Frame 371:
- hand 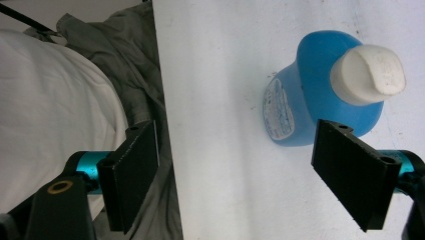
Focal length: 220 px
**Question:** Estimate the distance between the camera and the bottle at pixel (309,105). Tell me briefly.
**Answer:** Maybe 14.4 cm.

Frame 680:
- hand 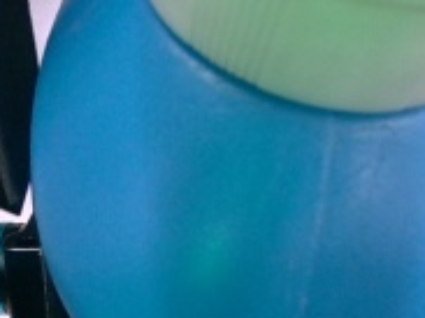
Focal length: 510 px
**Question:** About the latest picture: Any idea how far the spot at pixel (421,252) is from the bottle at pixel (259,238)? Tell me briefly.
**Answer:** Looks like 1.7 cm.

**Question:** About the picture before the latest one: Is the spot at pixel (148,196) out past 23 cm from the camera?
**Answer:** yes

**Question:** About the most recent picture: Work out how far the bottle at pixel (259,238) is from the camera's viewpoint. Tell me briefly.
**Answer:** 4.7 cm from the camera.

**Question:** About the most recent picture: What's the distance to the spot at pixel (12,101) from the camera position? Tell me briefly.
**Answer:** Looks like 7.0 cm.

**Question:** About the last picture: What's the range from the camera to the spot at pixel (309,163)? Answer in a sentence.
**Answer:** The spot at pixel (309,163) sits about 4.6 cm away.

